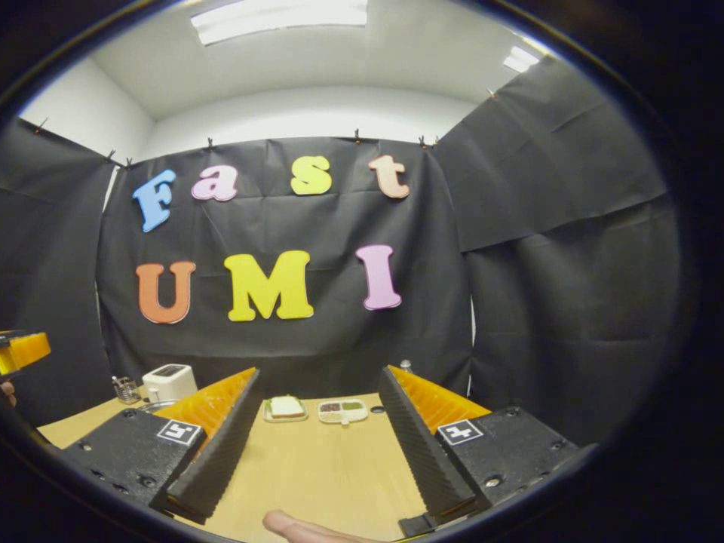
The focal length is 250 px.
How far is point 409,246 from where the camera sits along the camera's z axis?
3.739 feet

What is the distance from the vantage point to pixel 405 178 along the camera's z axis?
1.22m

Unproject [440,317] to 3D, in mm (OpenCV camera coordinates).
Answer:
(383, 244, 1110)

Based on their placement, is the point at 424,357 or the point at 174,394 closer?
the point at 174,394

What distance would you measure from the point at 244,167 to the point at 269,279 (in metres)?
0.67

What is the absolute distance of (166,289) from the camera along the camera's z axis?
2.694 feet

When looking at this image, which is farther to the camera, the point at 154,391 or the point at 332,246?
the point at 332,246

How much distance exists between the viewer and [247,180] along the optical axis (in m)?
1.02

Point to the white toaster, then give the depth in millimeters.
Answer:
(170, 381), 520 millimeters

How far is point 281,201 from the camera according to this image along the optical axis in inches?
41.09

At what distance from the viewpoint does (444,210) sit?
3.980 ft

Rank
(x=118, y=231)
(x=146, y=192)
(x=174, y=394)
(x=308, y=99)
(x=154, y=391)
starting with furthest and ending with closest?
(x=308, y=99)
(x=146, y=192)
(x=118, y=231)
(x=174, y=394)
(x=154, y=391)

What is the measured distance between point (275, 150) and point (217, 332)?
1.05m

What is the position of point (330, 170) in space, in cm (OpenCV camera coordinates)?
(-13.9, -58.5, 114.0)

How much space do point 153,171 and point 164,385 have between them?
124.5 centimetres

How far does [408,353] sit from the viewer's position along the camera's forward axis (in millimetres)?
1063

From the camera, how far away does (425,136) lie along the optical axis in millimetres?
1325

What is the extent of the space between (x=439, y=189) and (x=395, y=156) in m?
0.32

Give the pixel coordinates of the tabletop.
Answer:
(317, 467)
